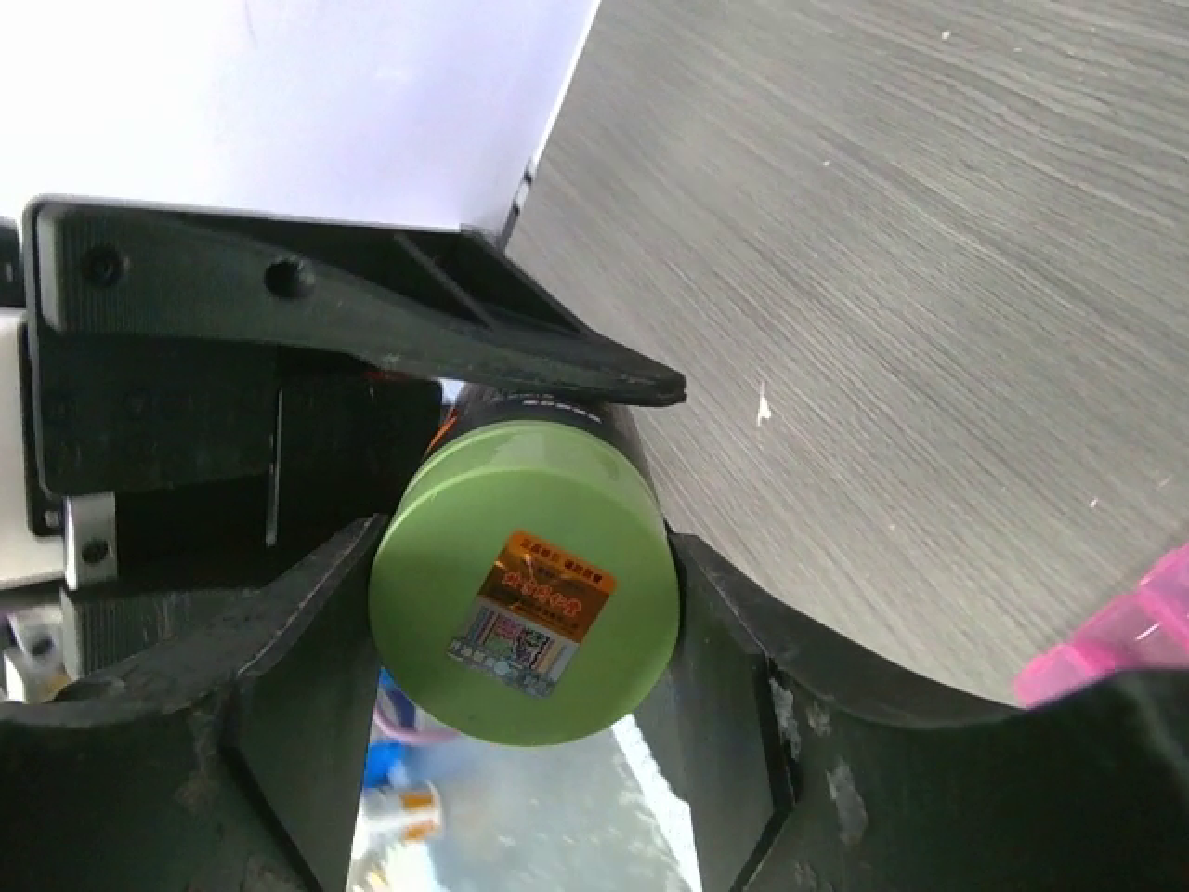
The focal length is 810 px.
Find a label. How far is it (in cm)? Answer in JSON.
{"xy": [543, 593], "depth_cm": 12.4}
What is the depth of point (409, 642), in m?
0.126
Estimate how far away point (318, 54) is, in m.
0.600
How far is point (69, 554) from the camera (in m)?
0.169
